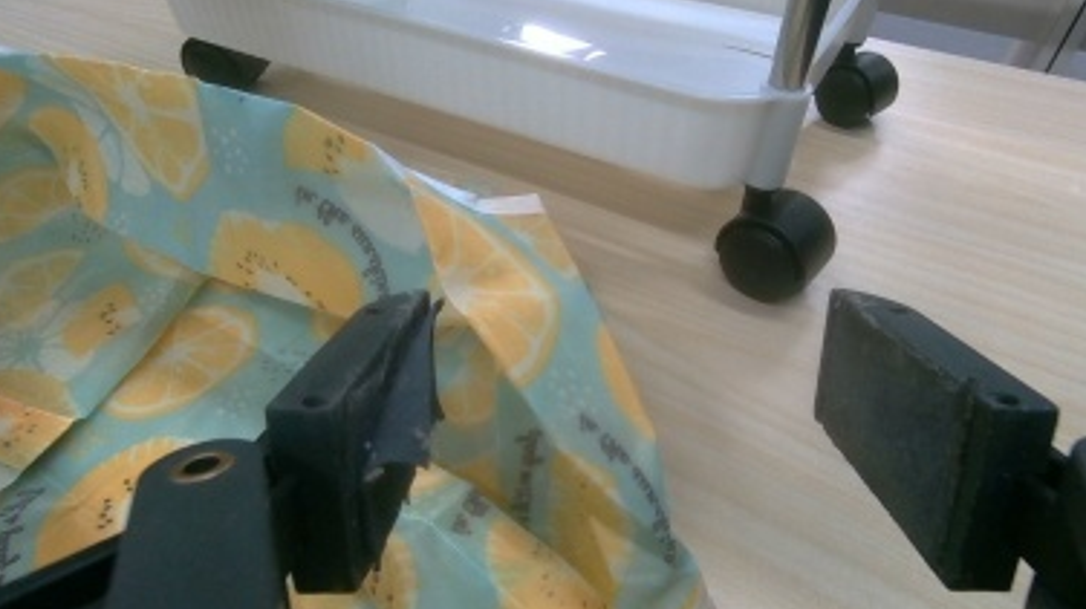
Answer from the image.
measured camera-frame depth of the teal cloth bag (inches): 8
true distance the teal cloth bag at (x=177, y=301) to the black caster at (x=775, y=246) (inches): 8
